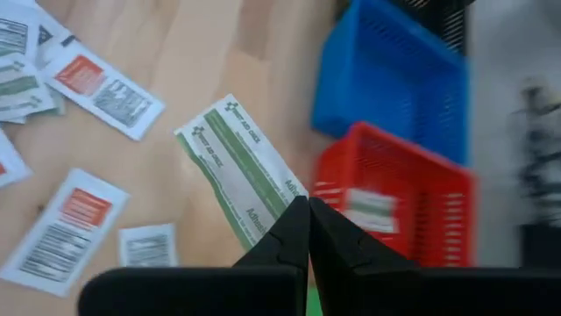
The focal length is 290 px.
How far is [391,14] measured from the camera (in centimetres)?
23.9

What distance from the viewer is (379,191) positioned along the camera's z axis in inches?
10.69

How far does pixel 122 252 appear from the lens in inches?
6.68

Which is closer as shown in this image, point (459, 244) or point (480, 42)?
point (459, 244)

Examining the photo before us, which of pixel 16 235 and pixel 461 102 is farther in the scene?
pixel 461 102

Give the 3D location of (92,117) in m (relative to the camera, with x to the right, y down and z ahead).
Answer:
(-0.114, -0.025, 0.172)

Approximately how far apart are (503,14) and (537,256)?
1.97m

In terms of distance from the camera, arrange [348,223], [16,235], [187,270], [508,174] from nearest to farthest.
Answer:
[187,270] → [348,223] → [16,235] → [508,174]

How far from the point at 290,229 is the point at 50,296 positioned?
0.514ft

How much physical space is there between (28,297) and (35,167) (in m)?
0.07

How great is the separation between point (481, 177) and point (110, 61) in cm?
229.0

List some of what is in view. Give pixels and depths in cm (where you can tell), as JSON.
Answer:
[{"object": "red bin", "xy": [395, 202], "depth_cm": 28.0}, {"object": "green-striped packet", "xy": [241, 167]}]

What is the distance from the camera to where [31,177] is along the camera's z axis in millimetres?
154

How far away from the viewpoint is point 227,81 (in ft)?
0.71

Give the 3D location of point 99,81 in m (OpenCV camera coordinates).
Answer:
(-0.113, -0.048, 0.176)

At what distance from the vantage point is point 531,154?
2.32 metres

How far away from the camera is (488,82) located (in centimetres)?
215.1

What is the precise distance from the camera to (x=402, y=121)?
30.3 cm
